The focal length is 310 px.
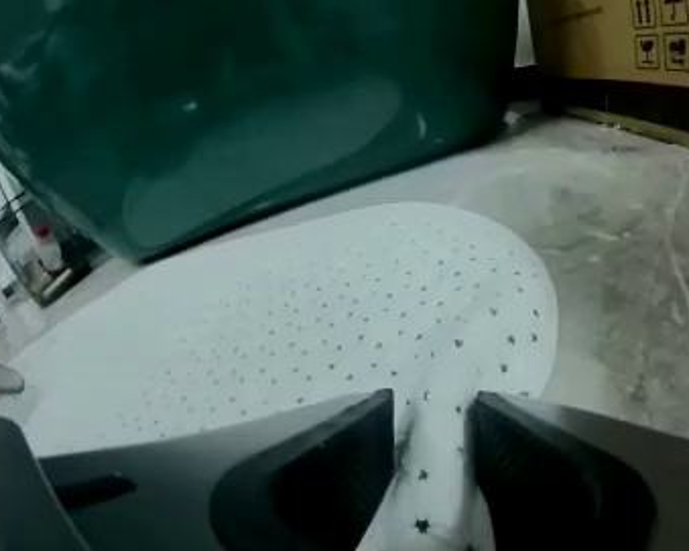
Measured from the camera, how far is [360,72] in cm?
34.4

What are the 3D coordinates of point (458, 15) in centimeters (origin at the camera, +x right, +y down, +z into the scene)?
(12.6, -33.6, 29.6)

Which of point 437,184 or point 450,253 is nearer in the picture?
point 450,253

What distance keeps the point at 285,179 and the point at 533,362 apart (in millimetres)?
403

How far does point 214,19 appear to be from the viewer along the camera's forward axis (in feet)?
0.99

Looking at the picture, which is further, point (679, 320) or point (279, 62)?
point (279, 62)

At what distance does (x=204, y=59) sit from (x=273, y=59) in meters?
0.09

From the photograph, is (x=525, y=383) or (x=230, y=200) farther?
(x=230, y=200)

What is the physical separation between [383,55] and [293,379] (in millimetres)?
374

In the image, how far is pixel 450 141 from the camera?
1.337 ft

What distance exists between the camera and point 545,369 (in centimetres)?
11.6

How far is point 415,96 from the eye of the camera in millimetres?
364

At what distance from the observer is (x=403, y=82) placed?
352 mm

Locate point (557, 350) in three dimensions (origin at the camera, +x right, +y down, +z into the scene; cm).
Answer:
(9.6, 3.8, 11.8)

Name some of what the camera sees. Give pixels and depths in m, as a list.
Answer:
- bathtub (230, 5): 0.291 m

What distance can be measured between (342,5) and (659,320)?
427 millimetres

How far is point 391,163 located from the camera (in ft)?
1.39

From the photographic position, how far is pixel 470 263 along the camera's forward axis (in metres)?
0.17
